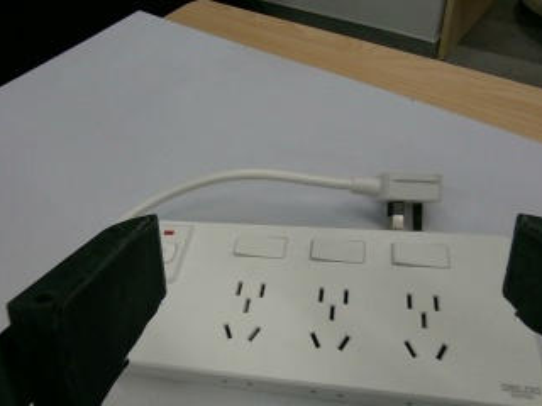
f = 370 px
Q: the depth at the strip at (332, 312)? Use a full sentence.
A: The strip at (332, 312) lies at roughly 181 millimetres from the camera.
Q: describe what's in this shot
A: A white power strip with its cord and plug sits on a pale surface over a wooden table, with dark gripper fingers at the left and right edges.
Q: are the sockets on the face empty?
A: Yes, all empty.
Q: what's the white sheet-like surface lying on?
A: It's on a light wood-grain tabletop.
